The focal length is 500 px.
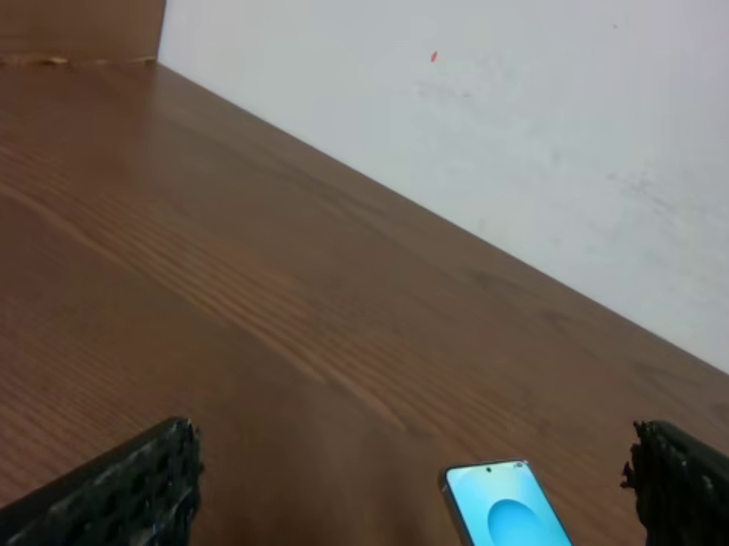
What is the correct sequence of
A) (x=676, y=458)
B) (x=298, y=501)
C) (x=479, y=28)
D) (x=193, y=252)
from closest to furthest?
(x=676, y=458), (x=298, y=501), (x=193, y=252), (x=479, y=28)

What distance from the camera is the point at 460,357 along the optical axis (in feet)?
1.330

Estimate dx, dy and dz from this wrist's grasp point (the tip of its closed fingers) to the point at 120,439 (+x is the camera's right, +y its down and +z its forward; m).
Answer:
(-0.129, 0.048, 0.161)

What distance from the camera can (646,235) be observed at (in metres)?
0.548

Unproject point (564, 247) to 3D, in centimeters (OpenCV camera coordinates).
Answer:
(24.8, -3.1, 59.0)

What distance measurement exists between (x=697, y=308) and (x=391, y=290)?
392 mm

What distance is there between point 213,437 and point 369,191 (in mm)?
395

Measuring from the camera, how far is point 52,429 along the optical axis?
24.9 cm

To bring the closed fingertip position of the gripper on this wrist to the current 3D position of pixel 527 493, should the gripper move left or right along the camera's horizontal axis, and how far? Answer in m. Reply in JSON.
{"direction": "right", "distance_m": 0.094}

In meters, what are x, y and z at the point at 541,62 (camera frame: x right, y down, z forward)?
(0.195, -0.232, 0.525)

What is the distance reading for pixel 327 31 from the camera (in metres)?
0.602

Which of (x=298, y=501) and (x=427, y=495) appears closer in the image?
(x=298, y=501)

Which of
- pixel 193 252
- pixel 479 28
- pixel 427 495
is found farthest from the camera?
pixel 479 28

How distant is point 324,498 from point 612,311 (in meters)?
0.466

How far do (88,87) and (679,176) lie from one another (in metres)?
0.655

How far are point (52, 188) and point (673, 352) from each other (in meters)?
0.650

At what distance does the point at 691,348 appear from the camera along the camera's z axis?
57.4cm

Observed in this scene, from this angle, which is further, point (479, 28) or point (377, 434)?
point (479, 28)

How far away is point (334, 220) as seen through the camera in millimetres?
519

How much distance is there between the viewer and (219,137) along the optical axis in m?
0.581

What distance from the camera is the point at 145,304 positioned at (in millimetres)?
334

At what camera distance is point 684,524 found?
8.2cm

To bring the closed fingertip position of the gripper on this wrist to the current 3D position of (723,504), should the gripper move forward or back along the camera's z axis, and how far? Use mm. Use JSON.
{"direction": "back", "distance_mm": 23}

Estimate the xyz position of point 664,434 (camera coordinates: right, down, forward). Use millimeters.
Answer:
(59, 32, 91)

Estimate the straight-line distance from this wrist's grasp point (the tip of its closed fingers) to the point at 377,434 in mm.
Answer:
226

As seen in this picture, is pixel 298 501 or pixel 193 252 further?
pixel 193 252
